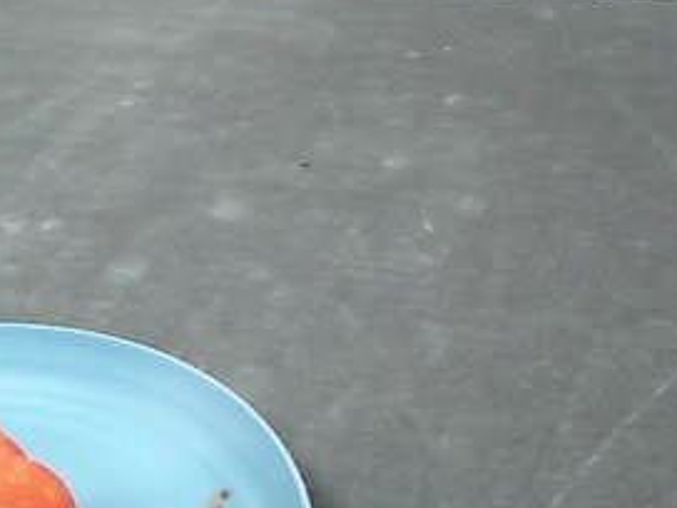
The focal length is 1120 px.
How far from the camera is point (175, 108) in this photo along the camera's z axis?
57.8 cm

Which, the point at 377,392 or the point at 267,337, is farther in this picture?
the point at 267,337

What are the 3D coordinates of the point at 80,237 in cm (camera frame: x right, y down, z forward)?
(-10.6, -0.7, 45.5)

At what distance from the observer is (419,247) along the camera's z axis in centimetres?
45.1

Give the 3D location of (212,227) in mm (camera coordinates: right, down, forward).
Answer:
(-52, -11, 464)

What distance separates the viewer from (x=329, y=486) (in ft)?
1.070

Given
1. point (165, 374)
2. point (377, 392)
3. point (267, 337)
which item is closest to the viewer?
point (165, 374)

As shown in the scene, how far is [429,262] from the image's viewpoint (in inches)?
17.37

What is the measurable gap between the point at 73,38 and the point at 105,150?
0.553 ft

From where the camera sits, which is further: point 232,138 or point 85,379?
point 232,138

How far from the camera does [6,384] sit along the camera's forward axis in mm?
342

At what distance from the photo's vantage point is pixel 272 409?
357 mm

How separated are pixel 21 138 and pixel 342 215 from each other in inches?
6.96

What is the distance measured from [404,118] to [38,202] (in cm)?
18.9

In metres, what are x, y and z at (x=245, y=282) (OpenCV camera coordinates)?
(-0.035, 0.011, 0.425)

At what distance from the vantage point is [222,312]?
0.407m

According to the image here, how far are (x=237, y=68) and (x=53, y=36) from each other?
130 mm

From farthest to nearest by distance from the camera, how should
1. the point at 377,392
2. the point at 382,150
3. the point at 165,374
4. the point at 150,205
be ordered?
the point at 382,150, the point at 150,205, the point at 377,392, the point at 165,374

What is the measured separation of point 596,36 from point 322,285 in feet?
1.054

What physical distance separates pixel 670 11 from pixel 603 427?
1.394 ft

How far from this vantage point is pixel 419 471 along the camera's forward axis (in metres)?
0.333

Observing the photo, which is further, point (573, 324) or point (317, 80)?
point (317, 80)

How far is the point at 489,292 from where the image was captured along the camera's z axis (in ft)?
1.387
